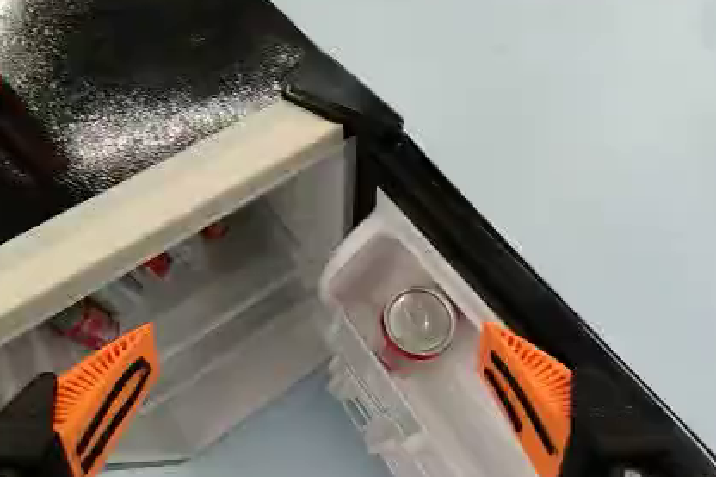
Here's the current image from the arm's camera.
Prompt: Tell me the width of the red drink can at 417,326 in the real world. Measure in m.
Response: 0.053 m or so.

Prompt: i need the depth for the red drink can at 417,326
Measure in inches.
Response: The depth is 11.8 in.

